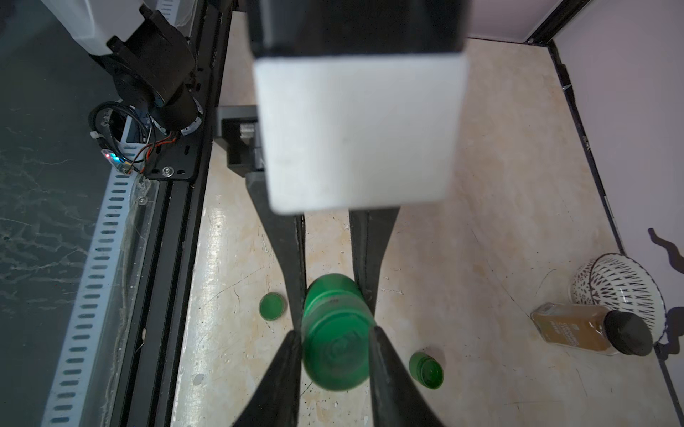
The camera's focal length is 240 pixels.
fingertip plane to the lid at x=271, y=304 - 6.7 in
the lid at x=271, y=304 left/right of gripper - left
